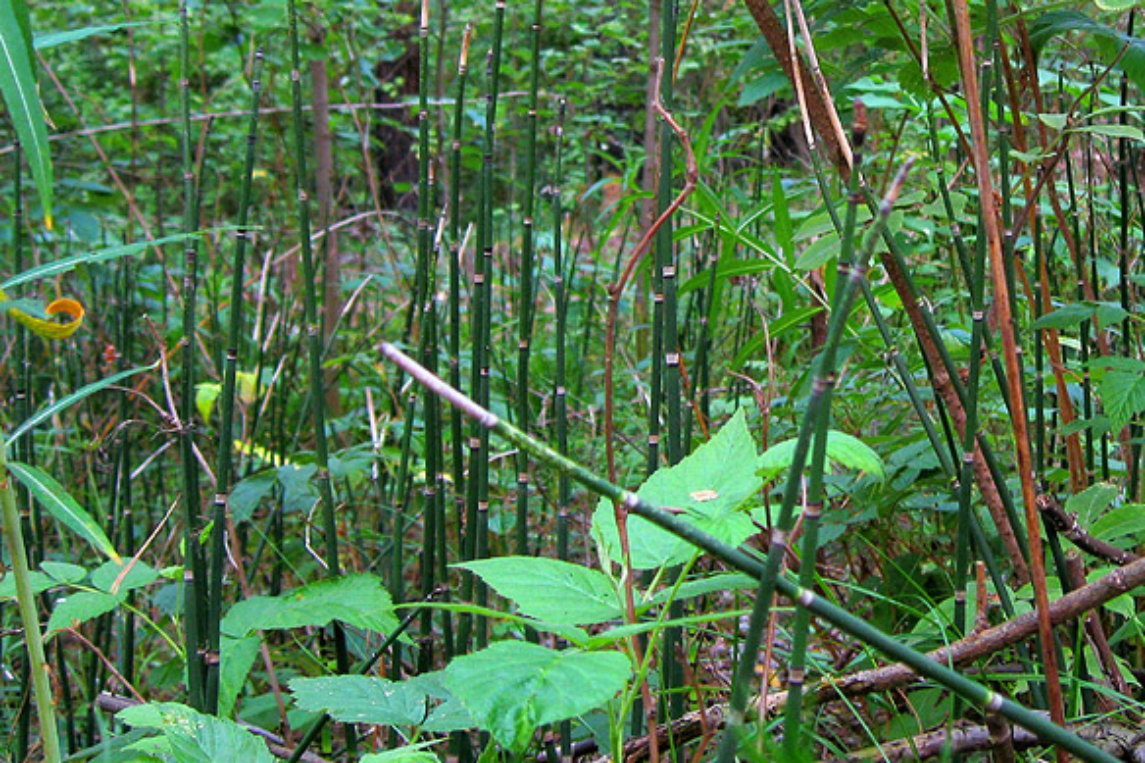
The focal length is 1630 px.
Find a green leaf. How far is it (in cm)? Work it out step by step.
Location: (532, 687)
Endpoints: (451, 693), (630, 673)
Span in the image = √((630 − 451)² + (693 − 673)²) = 180 px
Real span ≈ 10.5 cm
Depth = focal length × real span ÷ span in the image = 1630 × 10.5 ÷ 180 = 95.1 cm
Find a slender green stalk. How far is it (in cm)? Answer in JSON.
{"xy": [310, 281], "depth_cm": 145.3}
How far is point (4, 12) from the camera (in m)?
0.985
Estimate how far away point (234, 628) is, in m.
1.352
